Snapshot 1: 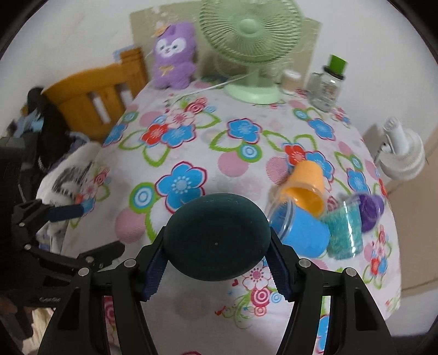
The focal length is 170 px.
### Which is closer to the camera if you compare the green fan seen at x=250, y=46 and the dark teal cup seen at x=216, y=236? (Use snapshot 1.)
dark teal cup

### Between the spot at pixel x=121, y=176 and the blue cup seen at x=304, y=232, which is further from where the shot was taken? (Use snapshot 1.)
spot at pixel x=121, y=176

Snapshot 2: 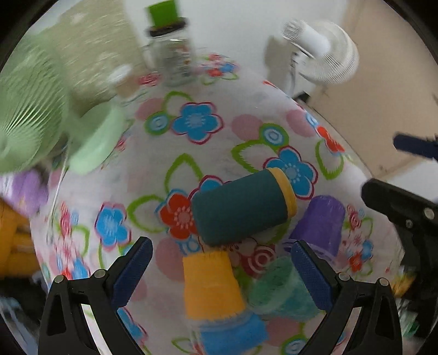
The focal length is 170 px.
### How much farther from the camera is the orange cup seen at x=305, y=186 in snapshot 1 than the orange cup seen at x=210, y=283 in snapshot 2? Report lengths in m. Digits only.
0.044

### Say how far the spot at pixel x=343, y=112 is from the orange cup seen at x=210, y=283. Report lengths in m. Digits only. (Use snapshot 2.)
1.340

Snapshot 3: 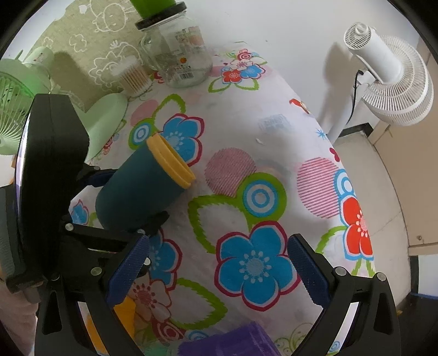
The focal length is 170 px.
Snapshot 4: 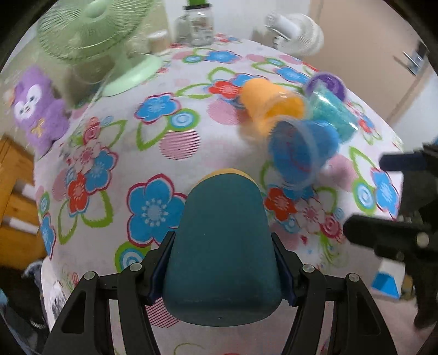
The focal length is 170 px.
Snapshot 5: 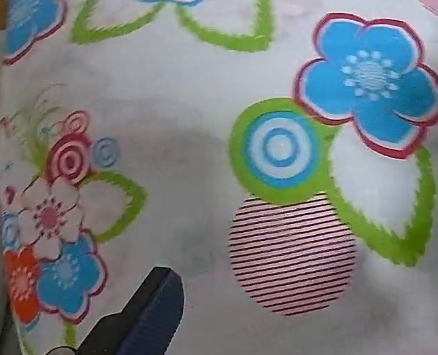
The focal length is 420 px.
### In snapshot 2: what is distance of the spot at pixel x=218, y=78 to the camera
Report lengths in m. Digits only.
0.291

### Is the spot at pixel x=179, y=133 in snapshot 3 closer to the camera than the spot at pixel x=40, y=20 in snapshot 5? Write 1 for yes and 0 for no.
1

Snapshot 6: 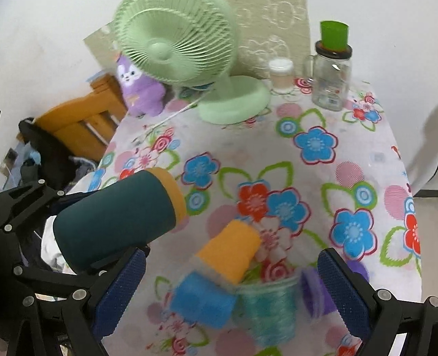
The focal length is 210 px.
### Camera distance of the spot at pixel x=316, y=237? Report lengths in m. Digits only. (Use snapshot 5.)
0.188

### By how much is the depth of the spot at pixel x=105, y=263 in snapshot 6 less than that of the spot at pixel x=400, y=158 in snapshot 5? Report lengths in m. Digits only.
0.078

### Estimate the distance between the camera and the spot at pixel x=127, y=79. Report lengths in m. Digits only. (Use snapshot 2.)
0.242

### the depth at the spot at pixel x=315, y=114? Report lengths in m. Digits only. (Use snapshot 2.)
1.102

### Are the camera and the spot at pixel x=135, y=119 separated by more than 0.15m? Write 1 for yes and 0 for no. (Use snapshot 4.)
1

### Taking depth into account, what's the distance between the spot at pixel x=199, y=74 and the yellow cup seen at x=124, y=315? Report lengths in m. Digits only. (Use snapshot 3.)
0.332

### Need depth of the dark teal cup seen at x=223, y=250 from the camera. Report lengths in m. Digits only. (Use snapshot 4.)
0.075

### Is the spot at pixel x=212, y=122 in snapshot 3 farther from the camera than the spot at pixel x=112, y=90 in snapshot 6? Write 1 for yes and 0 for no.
0

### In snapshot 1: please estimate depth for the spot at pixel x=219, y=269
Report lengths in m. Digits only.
0.089

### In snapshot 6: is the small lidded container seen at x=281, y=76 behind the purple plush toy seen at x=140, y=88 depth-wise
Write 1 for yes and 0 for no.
0

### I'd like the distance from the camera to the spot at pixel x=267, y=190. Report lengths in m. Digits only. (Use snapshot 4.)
0.185

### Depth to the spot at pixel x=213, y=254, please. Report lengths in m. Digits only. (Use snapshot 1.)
0.088

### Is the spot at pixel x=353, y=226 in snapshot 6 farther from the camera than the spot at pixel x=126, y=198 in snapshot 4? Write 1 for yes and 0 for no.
1

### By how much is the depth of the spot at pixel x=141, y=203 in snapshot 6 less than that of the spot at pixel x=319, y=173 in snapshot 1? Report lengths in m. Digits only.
0.083

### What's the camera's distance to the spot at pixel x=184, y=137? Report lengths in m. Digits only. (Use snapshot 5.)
0.213

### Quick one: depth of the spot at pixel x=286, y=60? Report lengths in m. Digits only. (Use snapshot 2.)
0.593

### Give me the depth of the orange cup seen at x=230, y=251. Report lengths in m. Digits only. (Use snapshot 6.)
0.243

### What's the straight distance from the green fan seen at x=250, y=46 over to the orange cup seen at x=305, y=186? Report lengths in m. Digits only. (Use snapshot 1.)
0.288

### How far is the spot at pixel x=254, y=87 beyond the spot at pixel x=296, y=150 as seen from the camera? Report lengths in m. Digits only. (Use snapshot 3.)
0.041

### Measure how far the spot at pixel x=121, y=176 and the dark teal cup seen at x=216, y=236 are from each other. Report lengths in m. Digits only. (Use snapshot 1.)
0.263

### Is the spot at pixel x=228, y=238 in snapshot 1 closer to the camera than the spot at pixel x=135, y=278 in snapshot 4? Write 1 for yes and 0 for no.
0

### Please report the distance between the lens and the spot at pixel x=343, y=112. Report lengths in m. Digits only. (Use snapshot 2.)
0.883

